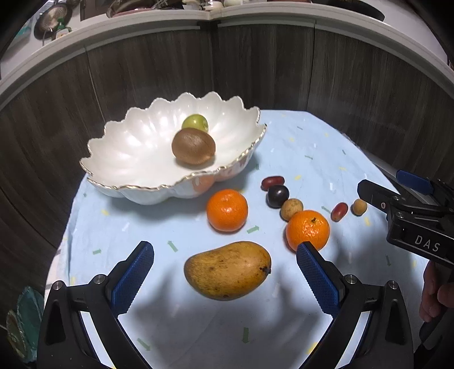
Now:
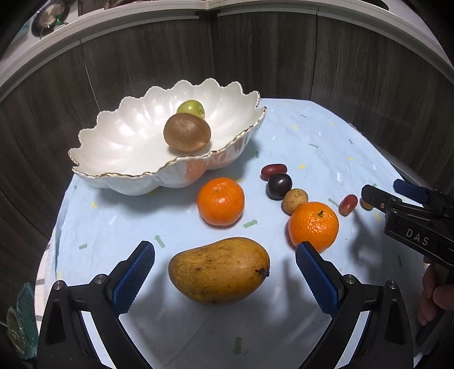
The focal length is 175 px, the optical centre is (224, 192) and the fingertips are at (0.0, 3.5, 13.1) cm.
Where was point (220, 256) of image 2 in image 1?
[230, 256]
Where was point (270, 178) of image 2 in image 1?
[270, 189]
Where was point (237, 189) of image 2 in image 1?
[242, 199]
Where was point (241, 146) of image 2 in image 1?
[245, 162]
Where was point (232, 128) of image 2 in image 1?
[234, 141]
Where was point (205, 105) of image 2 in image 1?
[208, 118]
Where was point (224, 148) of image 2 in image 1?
[231, 164]
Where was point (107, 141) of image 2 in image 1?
[115, 151]
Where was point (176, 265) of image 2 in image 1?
[191, 266]
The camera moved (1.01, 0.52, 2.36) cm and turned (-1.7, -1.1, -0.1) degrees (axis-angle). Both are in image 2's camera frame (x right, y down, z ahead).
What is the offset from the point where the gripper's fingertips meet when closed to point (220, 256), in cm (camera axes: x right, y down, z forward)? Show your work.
Match in image 1: (230, 256)
Lens distortion: small
With the camera's turn undone = (230, 256) rotated by (1.7, 1.1, 0.1) degrees = (233, 250)
Parallax in x = 233 - 220 = 13 px
Pixels from centre = 233 - 224 = 9 px
Depth = (focal length * move right - pixels from centre * move ahead) / parallax = (175 * 1.01 - 9 * 2.36) / 13 = (176.75 - 21.24) / 13 = 155.51 / 13 = 12.0 cm
Right of the camera = (x - centre x) * depth / focal length = (220 - 224) * 12.0 / 175 = -0.3 cm
Down from the camera = (y - centre y) * depth / focal length = (256 - 192) * 12.0 / 175 = 4.4 cm
From the fingertips = (right, down, depth) - fingertips = (-0.3, 4.4, 12.0) - (0.0, 3.5, 13.1) = (-0.3, 0.9, -1.1) cm
Would the fingertips close on that exact spot? yes
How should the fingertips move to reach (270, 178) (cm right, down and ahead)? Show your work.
Match in image 1: (270, 189)
Lens distortion: small
With the camera's turn undone = (270, 189) rotated by (1.7, 1.1, 0.1) degrees = (274, 184)
Parallax in y = 184 - 178 = 6 px, too small to triangulate
Depth by eye ≈ 18.0 cm
Right of the camera ≈ 4.9 cm
Down from the camera ≈ -1.5 cm
From the fingertips = (right, down, depth) - fingertips = (4.9, -1.5, 18.0) - (0.0, 3.5, 13.1) = (4.9, -5.0, 4.9) cm
Would the fingertips close on that exact spot? no
